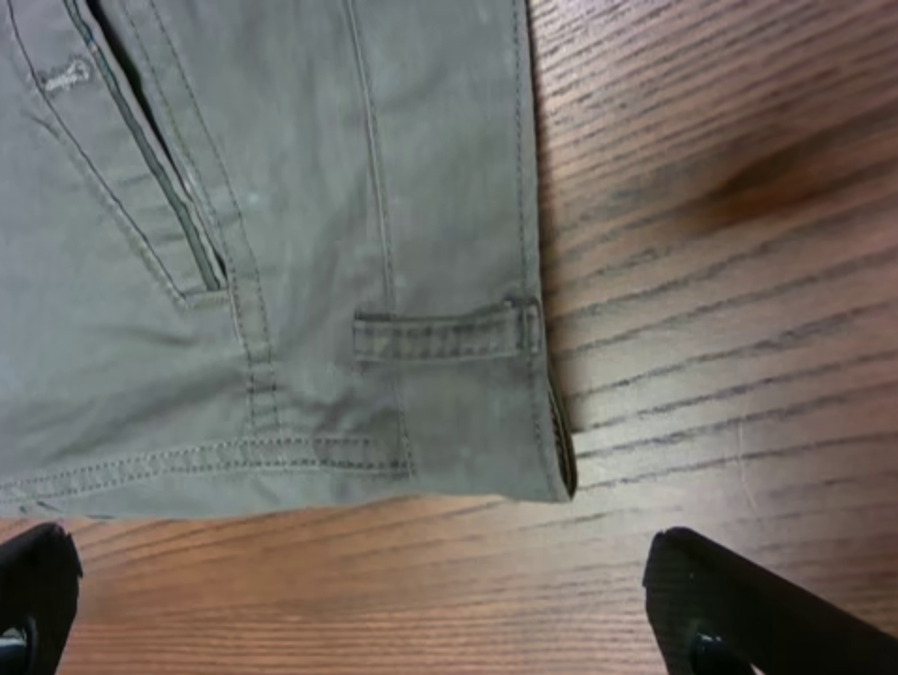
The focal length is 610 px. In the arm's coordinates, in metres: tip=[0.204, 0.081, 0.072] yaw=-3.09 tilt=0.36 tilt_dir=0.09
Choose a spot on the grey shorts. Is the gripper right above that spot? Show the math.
Grey shorts: pixel (154, 288)
Spot straight below the gripper: (470, 343)
Gap right in the picture ≈ -0.104 m
Gap up in the picture ≈ 0.000 m
Picture right, in the arm's axes = (cos(yaw), sin(yaw)) = (cos(-3.09), sin(-3.09)) = (-0.999, -0.052)
Picture up, in the arm's axes = (-sin(yaw), cos(yaw)) = (0.052, -0.999)
Move = gap right × picture right + gap up × picture up = -0.104 × (-0.999, -0.052) + 0.000 × (0.052, -0.999) = (0.104, 0.005) m
Goal = tip + move = (0.204, 0.081) + (0.104, 0.005) = (0.308, 0.086) m
Length of the move = √(0.104² + 0.005²) = 0.104 m
Lined up (within 0.02 m)? 0.104 ≥ 0.02, so no
